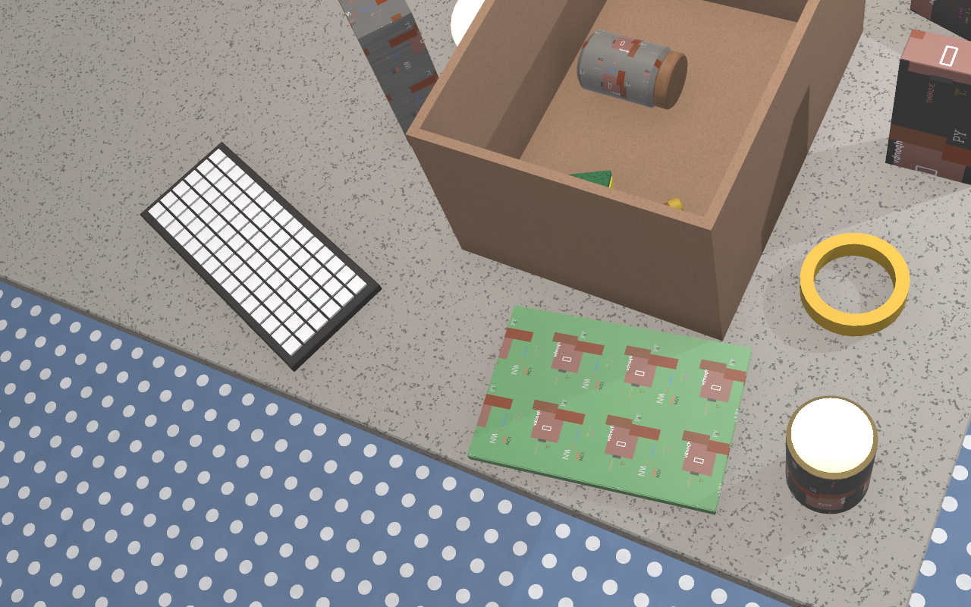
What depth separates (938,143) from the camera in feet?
3.703

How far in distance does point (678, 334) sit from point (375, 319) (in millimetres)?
326

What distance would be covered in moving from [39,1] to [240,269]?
0.587 meters

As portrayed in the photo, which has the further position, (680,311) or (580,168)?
(580,168)

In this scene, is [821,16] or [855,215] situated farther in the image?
[855,215]

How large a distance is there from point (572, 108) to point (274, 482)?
3.458 feet

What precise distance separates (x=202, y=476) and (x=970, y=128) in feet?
4.903

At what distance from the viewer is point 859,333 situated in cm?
111.4

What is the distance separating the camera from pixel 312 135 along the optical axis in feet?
4.533

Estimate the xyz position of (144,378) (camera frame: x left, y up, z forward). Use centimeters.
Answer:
(65.8, -14.4, 224.2)

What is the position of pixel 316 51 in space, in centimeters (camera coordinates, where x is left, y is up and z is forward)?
(20.9, 31.3, 144.0)

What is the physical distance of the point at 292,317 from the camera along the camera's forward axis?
4.111 ft

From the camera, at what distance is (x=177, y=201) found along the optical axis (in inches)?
53.55

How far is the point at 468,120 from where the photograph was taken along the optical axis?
115.4 cm

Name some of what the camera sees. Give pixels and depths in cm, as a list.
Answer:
- box (394,53): 121.0 cm
- can (830,454): 96.4 cm

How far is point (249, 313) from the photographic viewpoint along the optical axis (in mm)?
1271

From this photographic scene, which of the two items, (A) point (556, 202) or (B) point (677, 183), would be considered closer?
(A) point (556, 202)

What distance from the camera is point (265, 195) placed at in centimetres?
133.5
